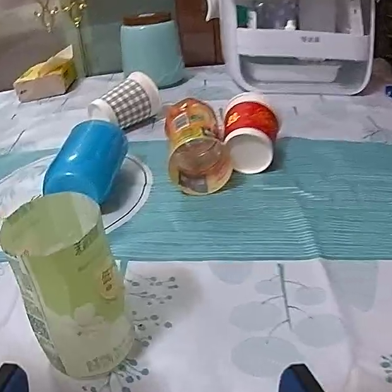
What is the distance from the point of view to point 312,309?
26.5 cm

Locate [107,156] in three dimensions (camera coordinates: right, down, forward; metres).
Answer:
(-0.087, -0.040, 0.379)

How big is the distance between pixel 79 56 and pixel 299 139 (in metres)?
0.565

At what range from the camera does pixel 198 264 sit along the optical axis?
0.308m

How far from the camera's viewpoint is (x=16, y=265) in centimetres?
17.3

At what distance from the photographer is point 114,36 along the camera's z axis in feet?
2.668

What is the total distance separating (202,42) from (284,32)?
0.310 m

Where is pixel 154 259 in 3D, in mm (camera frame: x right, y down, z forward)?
(-35, 52, 314)

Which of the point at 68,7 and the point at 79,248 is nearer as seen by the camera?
the point at 79,248

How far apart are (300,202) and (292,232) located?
0.048 metres

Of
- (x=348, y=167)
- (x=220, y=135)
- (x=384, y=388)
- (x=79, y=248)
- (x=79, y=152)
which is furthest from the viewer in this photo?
(x=348, y=167)

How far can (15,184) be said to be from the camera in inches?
17.05

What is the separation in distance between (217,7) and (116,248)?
557mm

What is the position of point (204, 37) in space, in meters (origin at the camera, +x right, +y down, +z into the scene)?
(0.026, -0.363, 0.831)

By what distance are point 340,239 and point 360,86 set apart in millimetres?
425

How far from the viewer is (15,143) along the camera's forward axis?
0.541 meters

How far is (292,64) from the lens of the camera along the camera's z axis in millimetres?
620

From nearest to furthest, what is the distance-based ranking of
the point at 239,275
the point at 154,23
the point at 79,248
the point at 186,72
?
the point at 79,248, the point at 239,275, the point at 154,23, the point at 186,72

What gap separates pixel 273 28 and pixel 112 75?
1.229 feet

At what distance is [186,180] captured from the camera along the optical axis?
39.8 centimetres

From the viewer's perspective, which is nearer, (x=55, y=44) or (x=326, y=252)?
(x=326, y=252)

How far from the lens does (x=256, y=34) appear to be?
57.1cm

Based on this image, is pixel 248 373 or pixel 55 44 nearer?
pixel 248 373
